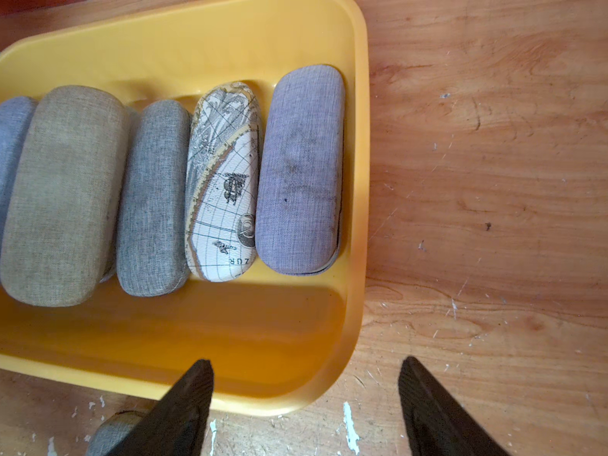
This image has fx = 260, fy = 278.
(1) Do the fingers need to come up or go down in the wrist cam's view to aim at the grey case at column 298, row 208?
Solution: Up.
(2) In this image, how far are the gripper's fingertips from the yellow tray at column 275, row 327?
Solution: 11.1 cm.
(3) Tell me the distance from the viewpoint to the grey case at column 298, row 208.
Solution: 17.7 cm.
